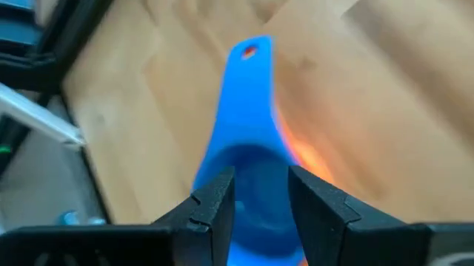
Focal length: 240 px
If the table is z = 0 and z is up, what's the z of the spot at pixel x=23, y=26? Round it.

Its height is 2 cm.

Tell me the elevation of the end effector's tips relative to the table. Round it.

I'd estimate 8 cm.

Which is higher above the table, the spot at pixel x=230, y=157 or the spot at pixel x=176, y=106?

It's the spot at pixel x=230, y=157.

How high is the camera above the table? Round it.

The camera is at 18 cm.

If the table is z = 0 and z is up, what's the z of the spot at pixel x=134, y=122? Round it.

It's 0 cm up.

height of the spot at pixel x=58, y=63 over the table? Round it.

Its height is 2 cm.

